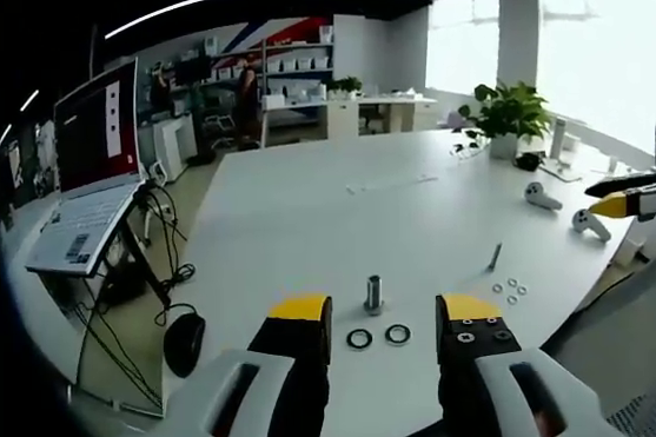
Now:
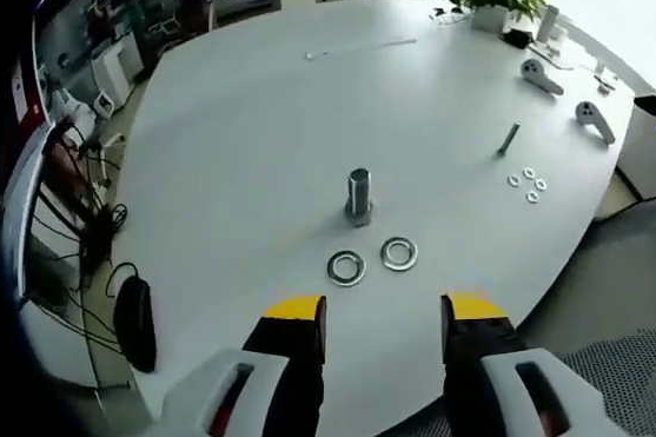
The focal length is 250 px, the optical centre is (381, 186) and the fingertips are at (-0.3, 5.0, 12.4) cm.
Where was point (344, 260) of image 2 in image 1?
[359, 334]
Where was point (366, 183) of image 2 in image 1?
[378, 285]
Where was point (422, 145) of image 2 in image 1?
[427, 263]
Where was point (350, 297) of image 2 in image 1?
[360, 358]
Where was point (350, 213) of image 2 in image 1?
[367, 306]
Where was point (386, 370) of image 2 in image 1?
[378, 408]
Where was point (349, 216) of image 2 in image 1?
[366, 308]
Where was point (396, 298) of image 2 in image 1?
[394, 363]
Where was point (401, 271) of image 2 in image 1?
[399, 345]
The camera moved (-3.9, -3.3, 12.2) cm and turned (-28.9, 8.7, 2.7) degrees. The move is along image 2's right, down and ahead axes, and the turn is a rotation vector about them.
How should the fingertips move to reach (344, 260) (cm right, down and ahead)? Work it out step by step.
In image 1: (359, 334)
Lens distortion: too large to triangulate
Depth by eye ≈ 23.1 cm
Right of the camera ≈ -3.5 cm
Down from the camera ≈ 7.1 cm
From the fingertips = (right, down, depth) − fingertips = (-3.5, 7.1, 23.1) − (-0.3, 5.0, 12.4) = (-3.2, 2.1, 10.7) cm
Between the fingers? no
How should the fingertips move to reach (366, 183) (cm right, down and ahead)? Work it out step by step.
In image 1: (378, 285)
Lens distortion: too large to triangulate
Depth by eye ≈ 21.2 cm
Right of the camera = (x − centre x) × depth / focal length = (366 − 381) × 21.2 / 250 = -1.3 cm
Down from the camera = (y − centre y) × depth / focal length = (183 − 186) × 21.2 / 250 = -0.3 cm
From the fingertips = (right, down, depth) − fingertips = (-1.3, -0.3, 21.2) − (-0.3, 5.0, 12.4) = (-1.0, -5.3, 8.8) cm
Between the fingers? no
